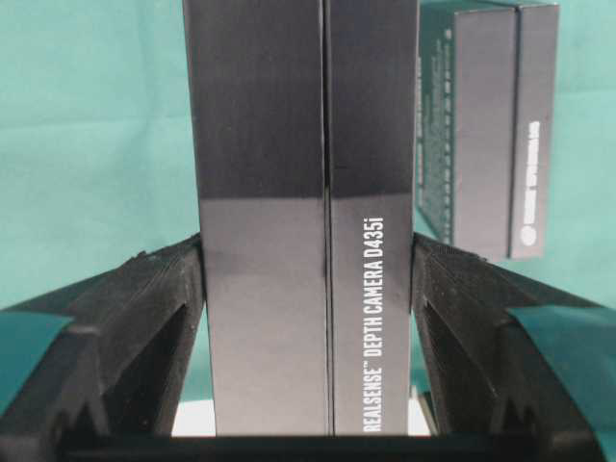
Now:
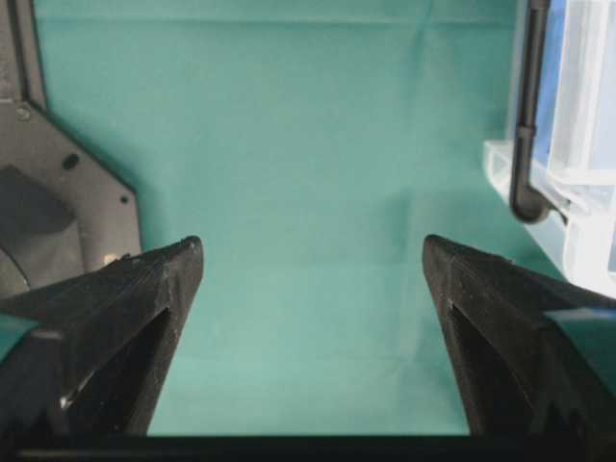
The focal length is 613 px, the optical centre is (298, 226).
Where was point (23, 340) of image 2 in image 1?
on the gripper
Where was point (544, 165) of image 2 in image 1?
out of view
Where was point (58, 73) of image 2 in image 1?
out of view
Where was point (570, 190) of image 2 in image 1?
out of view
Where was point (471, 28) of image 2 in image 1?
out of view
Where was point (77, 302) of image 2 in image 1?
on the gripper
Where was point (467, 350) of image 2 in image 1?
on the gripper
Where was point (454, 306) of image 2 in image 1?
on the gripper
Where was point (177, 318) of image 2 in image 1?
on the gripper
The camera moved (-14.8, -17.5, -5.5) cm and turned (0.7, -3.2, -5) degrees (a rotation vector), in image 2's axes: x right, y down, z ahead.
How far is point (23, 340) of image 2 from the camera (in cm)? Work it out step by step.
In image 1: it moves with the camera, so can't triangulate
Depth ≈ 9.3 cm
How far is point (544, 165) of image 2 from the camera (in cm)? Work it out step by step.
In image 1: out of view, so can't triangulate
Depth ≈ 29.9 cm
